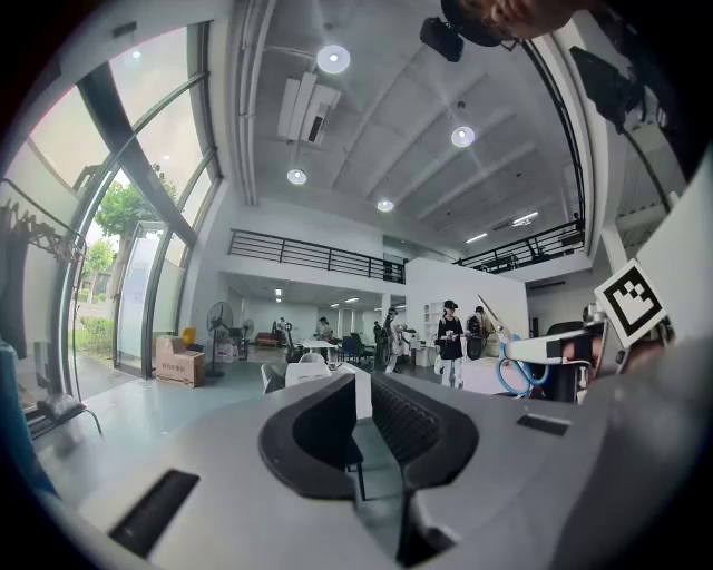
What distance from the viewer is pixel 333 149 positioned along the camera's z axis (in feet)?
13.147

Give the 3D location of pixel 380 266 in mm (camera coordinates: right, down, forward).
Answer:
(788, -742, 6010)

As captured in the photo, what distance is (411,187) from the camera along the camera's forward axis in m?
5.211

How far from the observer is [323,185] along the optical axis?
209.11 inches

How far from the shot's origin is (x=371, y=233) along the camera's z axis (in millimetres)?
6088

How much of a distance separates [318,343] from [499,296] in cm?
423.4

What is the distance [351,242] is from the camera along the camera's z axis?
5.670 meters

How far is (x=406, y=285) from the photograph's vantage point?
6.052 m

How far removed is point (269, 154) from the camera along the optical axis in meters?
3.839

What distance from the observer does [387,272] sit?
20.233 feet

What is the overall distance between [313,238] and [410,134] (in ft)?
13.577

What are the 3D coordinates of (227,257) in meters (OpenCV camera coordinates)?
(-3.493, -0.785, 3.776)

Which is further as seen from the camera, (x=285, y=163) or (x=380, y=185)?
(x=380, y=185)

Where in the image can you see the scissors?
(516, 373)

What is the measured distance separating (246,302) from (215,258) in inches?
141.24

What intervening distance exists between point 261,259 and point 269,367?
380.9cm

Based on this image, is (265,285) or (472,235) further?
(472,235)
